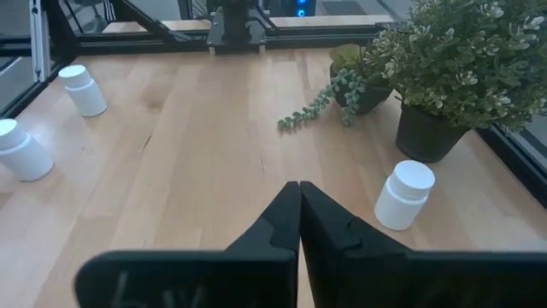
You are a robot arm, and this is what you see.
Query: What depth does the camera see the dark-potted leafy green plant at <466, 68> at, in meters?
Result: About 0.235 meters.
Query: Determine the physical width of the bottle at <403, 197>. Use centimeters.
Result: About 4.0 centimeters.
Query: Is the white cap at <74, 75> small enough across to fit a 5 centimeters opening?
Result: Yes.
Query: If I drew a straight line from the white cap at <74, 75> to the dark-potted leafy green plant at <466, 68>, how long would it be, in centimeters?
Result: About 48.2 centimeters.
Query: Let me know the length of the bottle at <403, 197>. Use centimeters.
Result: About 7.7 centimeters.
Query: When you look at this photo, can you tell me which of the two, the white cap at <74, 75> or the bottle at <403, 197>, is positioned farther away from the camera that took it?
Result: The white cap.
